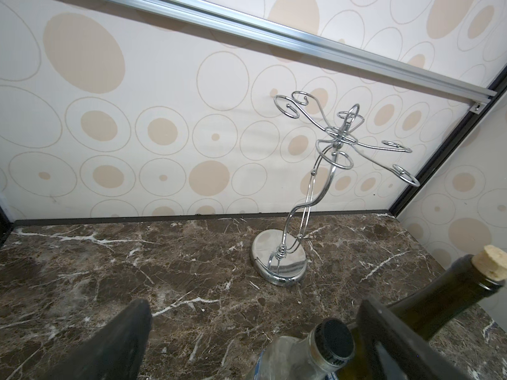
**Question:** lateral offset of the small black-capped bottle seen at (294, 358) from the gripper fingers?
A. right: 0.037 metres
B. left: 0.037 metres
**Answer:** A.

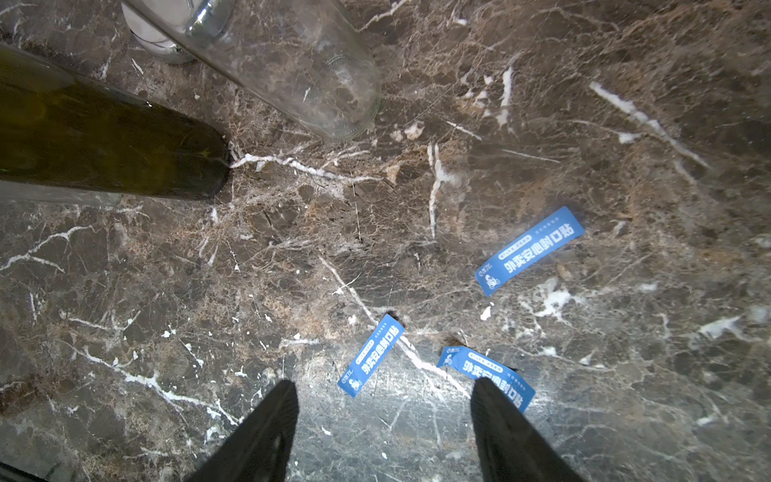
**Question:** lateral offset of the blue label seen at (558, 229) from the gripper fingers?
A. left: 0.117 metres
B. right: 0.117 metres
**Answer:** B.

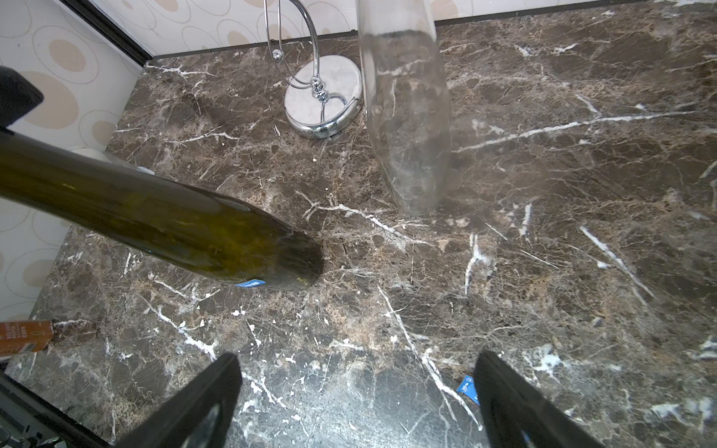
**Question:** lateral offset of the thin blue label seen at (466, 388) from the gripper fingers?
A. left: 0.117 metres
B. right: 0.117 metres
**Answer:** B.

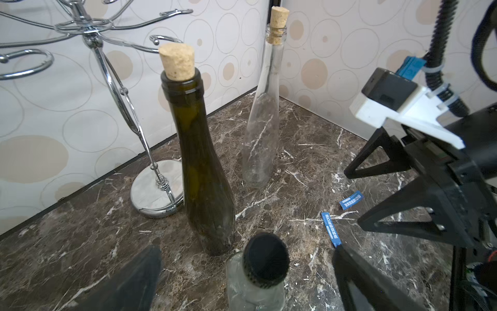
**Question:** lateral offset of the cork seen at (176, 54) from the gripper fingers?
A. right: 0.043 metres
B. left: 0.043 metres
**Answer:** B.

